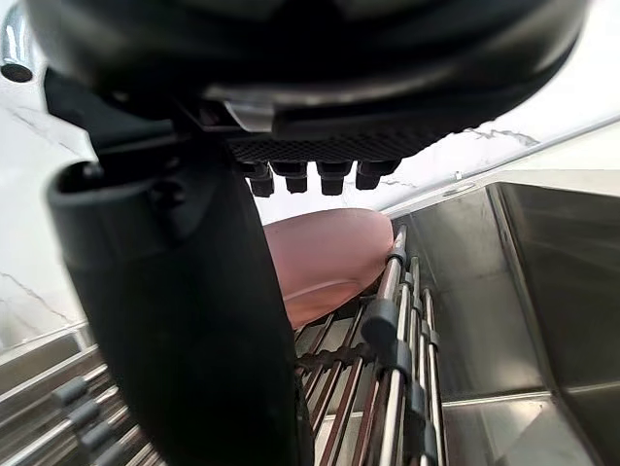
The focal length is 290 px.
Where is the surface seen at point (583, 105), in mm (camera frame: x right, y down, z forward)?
(306, -143, 321)

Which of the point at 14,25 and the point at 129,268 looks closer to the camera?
the point at 129,268

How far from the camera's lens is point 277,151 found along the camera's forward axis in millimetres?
74

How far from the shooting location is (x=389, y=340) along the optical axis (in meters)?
0.099

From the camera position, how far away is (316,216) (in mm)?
155

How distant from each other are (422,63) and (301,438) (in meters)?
0.088

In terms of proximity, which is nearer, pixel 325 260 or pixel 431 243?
pixel 325 260

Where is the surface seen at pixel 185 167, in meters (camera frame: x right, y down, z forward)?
(-0.022, -0.011, 0.051)

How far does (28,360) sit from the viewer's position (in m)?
0.475

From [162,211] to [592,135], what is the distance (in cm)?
44.0

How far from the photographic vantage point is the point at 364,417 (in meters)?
0.098

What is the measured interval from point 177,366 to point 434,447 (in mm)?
77

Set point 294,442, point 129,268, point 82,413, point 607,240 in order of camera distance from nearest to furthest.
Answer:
1. point 129,268
2. point 294,442
3. point 607,240
4. point 82,413

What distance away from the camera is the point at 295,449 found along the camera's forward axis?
73 millimetres

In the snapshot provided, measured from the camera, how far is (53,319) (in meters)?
0.727

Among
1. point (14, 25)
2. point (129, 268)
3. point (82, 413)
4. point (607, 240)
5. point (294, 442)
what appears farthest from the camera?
point (14, 25)

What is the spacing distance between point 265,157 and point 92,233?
44 mm

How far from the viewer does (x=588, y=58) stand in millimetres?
313

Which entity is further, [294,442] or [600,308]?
[600,308]

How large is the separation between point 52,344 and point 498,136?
762mm

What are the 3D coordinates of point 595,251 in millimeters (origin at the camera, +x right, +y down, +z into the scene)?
(150, 10, 150)

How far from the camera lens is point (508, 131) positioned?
13.74 inches

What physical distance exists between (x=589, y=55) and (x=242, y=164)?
1.428 ft
